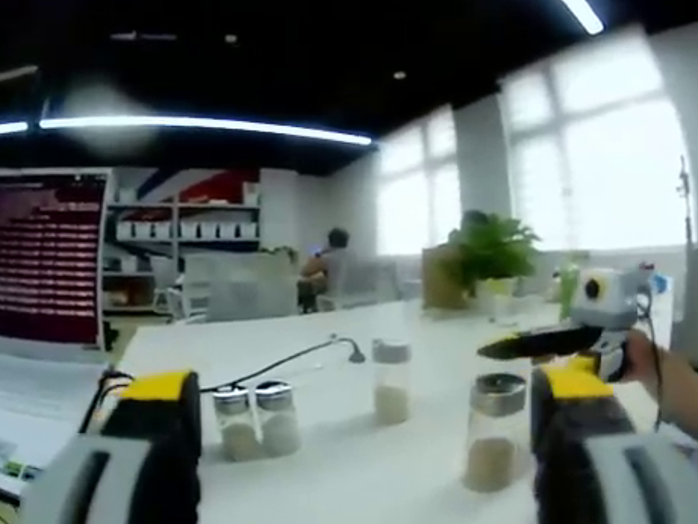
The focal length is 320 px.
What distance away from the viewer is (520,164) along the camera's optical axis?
2499 mm

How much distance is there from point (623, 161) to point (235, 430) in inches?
106.79

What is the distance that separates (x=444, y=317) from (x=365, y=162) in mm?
4108

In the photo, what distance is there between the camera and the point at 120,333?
310.0 centimetres

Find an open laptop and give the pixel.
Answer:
(26, 271)

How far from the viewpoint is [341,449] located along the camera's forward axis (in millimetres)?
356

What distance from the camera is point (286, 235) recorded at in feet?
17.406

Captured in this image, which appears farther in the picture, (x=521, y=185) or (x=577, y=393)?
(x=521, y=185)

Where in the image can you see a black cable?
(309,350)

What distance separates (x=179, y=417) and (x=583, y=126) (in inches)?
113.81

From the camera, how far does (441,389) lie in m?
0.514

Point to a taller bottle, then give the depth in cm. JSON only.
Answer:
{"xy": [391, 380], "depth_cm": 41.6}

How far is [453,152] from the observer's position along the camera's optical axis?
10.748 feet

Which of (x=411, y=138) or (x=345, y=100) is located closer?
(x=345, y=100)

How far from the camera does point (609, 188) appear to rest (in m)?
1.761

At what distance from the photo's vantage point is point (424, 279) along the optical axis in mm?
1338

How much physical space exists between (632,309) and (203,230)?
5184 mm

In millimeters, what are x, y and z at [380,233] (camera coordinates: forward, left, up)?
(4552, -460, 405)

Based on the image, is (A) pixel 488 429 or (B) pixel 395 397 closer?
(A) pixel 488 429

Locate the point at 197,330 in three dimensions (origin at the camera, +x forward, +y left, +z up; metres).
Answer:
(0.974, 0.516, -0.241)
